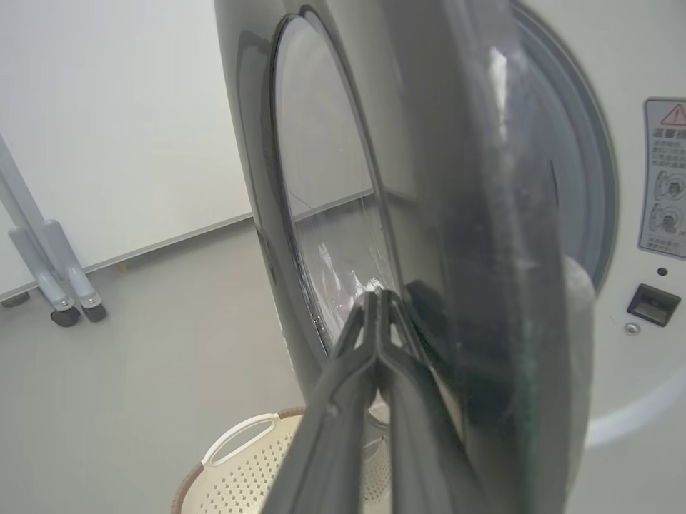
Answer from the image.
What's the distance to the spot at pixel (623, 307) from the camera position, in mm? Approximately 203 mm.
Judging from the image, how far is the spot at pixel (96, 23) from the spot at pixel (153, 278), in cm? Approximately 67.7 cm.
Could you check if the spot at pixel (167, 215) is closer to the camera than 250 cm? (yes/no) Yes.
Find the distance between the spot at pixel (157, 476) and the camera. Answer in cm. Approximately 61.1 cm.
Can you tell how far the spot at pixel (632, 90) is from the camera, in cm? Approximately 16.1 cm.
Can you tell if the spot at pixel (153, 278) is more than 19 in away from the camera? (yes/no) Yes.
